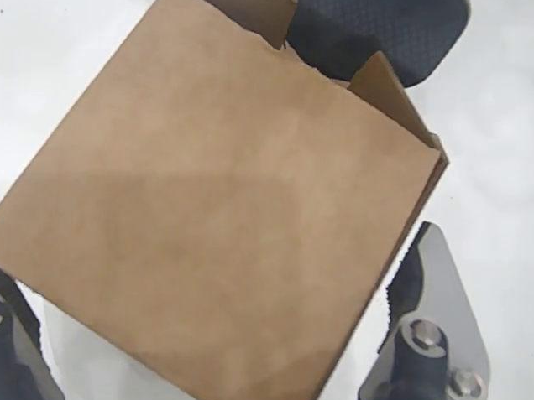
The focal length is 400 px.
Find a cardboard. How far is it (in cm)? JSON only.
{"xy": [219, 207], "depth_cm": 9.2}
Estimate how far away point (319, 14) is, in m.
0.119
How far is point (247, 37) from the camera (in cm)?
9.9
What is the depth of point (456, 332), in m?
0.085
